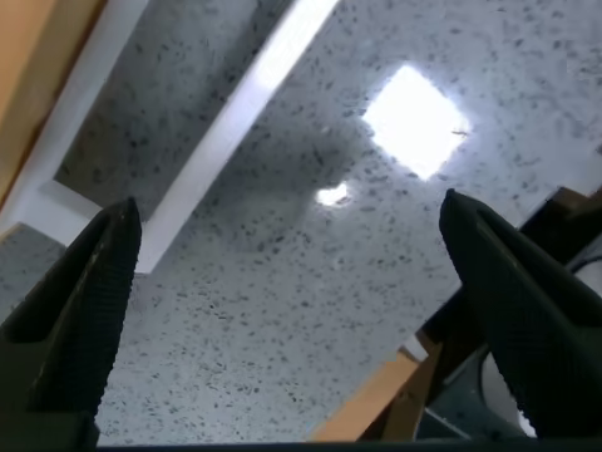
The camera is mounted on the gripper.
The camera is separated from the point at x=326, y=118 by 17.5 centimetres.
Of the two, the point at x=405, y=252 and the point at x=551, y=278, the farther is the point at x=405, y=252.
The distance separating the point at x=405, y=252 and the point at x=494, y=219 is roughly 9.9 centimetres.
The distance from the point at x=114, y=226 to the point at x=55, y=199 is 6.6 centimetres.
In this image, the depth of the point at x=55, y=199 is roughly 14.2 centimetres.
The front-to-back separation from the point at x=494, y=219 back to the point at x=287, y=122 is 6.7 centimetres.
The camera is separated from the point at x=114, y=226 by 9.6 centimetres.
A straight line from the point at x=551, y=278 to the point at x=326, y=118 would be 10.9 centimetres long.
